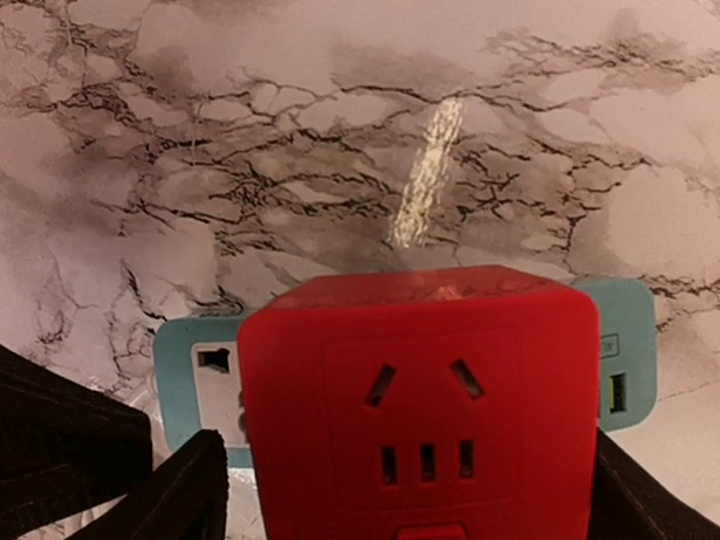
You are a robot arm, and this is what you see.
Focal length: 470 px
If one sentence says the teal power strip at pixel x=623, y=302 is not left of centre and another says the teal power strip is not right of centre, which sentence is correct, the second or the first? the first
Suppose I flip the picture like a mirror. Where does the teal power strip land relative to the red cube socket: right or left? left
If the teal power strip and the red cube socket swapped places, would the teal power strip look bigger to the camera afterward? yes
